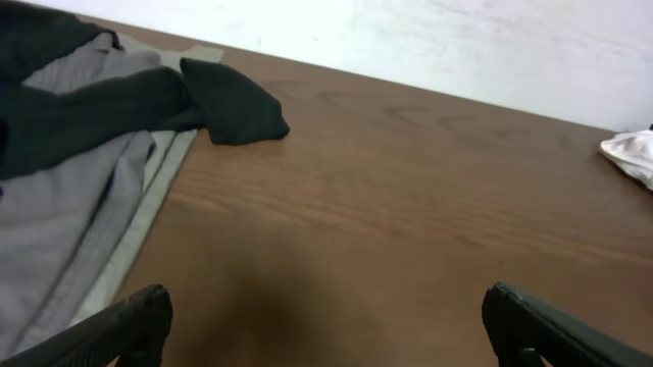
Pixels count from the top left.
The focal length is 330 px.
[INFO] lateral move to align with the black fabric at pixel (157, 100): Left by 183 millimeters
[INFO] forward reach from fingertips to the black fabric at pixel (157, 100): 283 millimeters
